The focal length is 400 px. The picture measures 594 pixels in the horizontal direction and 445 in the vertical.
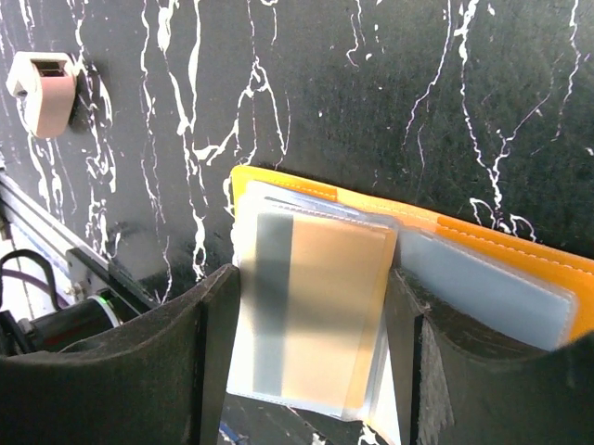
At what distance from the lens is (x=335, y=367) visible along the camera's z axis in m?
0.157

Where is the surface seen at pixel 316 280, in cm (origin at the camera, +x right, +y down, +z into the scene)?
(0.7, 2.1, 14.6)

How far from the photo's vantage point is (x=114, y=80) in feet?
0.850

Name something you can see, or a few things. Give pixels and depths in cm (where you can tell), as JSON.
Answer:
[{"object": "small pink block", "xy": [44, 88], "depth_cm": 28.3}, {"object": "raised clear pocket leaf", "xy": [311, 306]}, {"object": "grey-blue card", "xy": [487, 287], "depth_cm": 11.6}]

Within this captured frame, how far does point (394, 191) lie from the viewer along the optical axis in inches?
5.58

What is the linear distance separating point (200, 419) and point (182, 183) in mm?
160

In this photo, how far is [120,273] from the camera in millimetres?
343

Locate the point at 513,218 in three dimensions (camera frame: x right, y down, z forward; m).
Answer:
(0.065, -0.001, 0.115)

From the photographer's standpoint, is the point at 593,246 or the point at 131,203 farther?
the point at 131,203

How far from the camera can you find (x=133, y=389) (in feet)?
0.219

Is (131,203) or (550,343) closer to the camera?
(550,343)

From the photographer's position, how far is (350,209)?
14.7 centimetres

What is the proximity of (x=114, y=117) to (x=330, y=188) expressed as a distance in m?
0.182

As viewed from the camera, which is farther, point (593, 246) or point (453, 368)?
point (593, 246)

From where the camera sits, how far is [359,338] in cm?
15.1

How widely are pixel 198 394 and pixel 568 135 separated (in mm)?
115

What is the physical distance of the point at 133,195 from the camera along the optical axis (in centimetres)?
28.4

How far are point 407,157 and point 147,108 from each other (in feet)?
0.558
